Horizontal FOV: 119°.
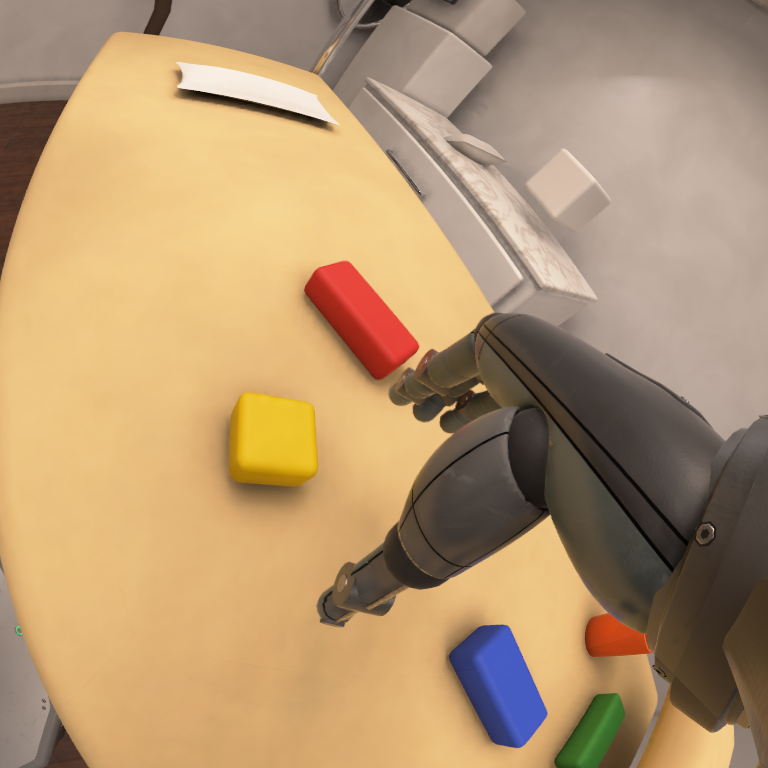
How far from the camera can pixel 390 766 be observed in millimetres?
181

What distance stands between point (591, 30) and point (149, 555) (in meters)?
2.62

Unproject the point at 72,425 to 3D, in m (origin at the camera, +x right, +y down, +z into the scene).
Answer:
(-0.217, 0.029, 0.193)

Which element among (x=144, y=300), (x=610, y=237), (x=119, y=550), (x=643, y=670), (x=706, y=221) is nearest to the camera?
(x=119, y=550)

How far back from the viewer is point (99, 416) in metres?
0.21

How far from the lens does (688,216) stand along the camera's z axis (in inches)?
44.64

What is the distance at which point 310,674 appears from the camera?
20.2 centimetres

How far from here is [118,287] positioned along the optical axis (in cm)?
25.9

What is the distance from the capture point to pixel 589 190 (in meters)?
1.05

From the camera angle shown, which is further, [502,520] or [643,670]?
[643,670]

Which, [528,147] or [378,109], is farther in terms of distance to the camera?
[528,147]

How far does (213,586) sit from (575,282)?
4.808 ft

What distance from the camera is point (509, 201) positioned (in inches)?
52.40

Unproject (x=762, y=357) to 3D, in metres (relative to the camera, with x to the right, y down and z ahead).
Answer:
(1.598, -0.112, 0.977)

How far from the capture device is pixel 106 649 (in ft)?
0.46

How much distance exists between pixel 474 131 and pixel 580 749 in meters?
2.58

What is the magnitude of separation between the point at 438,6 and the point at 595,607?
2.59 m

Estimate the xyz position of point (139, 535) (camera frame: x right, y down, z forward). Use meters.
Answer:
(-0.159, 0.099, 0.191)

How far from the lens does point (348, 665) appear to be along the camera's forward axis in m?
0.22

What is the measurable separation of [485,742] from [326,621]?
278 millimetres

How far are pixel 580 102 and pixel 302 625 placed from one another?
227.8cm

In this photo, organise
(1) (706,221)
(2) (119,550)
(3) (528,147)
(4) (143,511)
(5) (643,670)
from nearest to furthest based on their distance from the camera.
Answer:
1. (2) (119,550)
2. (4) (143,511)
3. (5) (643,670)
4. (1) (706,221)
5. (3) (528,147)

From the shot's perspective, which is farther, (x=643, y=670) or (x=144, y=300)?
(x=643, y=670)
